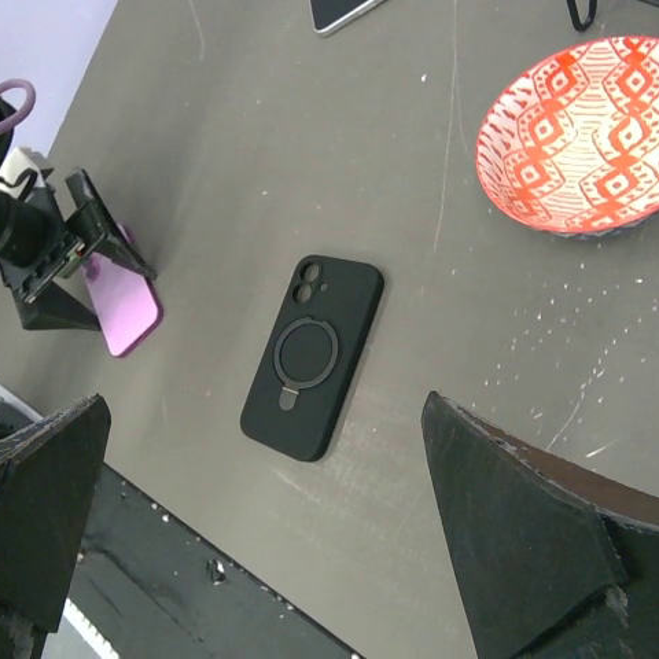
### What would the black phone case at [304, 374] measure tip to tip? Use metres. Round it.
Roughly 0.15 m.

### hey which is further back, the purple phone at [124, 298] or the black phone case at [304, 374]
The purple phone.

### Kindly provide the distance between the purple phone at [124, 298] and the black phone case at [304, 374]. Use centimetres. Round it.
Roughly 24 cm.

